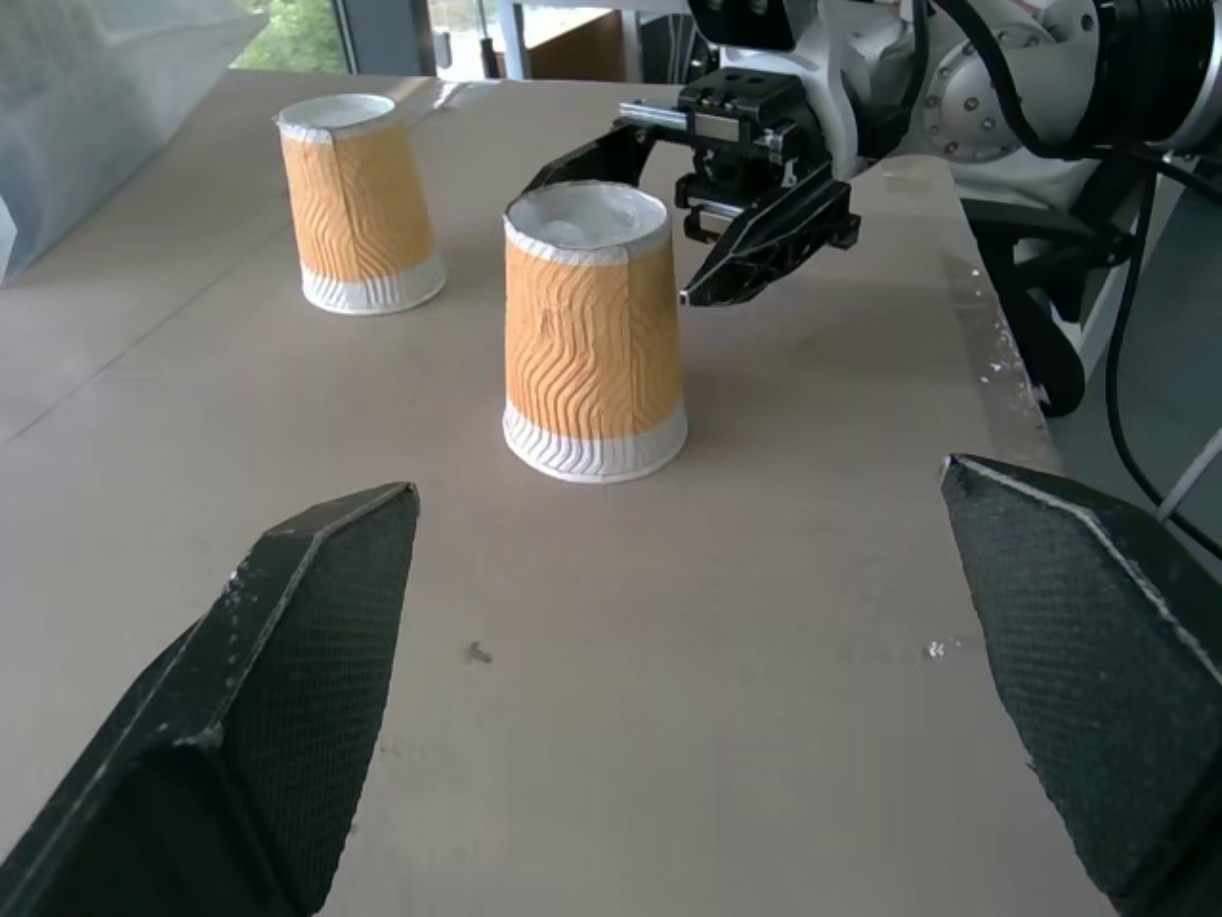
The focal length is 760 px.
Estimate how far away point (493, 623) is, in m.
0.249
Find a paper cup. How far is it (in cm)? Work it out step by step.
Position in the image: (367, 247)
Edges: (345, 95), (379, 313)
Apparent span = sqrt((379 - 345)**2 + (313 - 95)**2) = 221 px
Actual span ~ 10.2 cm
Distance from the camera = focal length * actual span / apparent span = 760 * 10.2 / 221 = 35.1 cm
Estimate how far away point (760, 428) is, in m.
0.320
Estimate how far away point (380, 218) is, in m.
0.362
